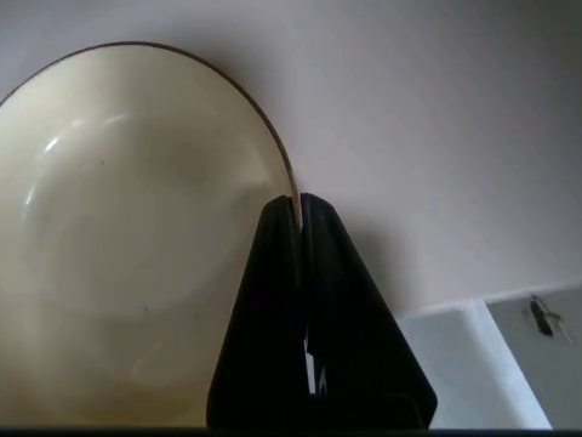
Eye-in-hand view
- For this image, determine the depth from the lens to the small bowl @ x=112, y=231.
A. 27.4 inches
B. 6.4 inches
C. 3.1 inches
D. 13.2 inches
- B
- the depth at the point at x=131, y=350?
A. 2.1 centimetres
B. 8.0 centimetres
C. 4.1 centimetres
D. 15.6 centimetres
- D
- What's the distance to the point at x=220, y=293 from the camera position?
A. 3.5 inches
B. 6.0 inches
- B
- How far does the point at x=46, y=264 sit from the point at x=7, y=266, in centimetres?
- 1.4 centimetres.
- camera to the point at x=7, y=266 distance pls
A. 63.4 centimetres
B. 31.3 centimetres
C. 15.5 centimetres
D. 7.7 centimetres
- C
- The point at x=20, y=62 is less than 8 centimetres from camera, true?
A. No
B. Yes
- A
